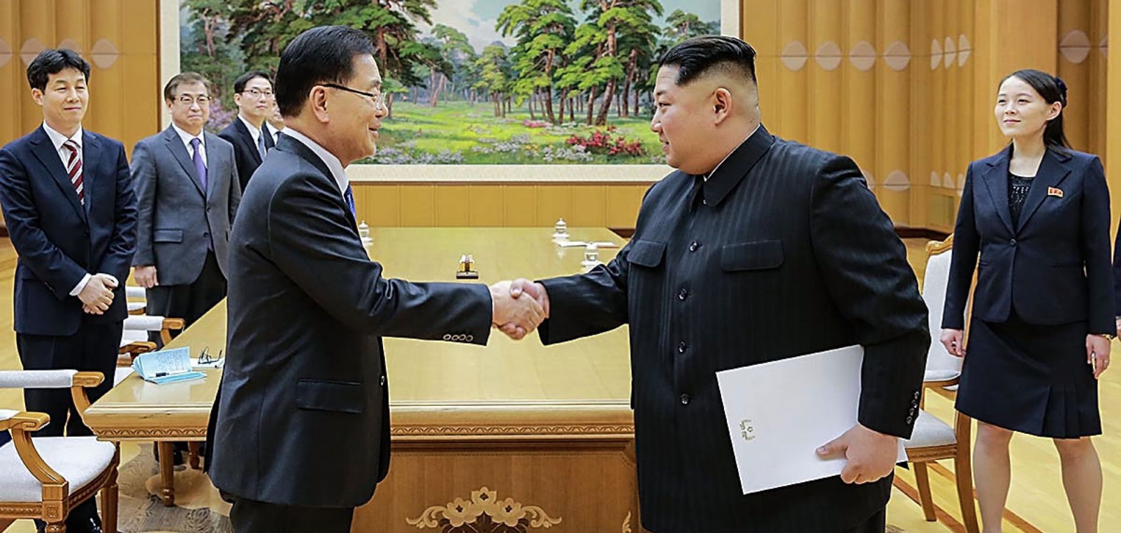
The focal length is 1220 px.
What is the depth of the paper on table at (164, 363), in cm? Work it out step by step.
Opposite edges: (132, 364), (205, 376)
True size ≈ 19.7 cm
Apparent size = sqrt((205 - 132)^2 + (376 - 364)^2) = 74 px
Distance = focal length * true size / apparent size = 1220 * 19.7 / 74 = 324.8 cm
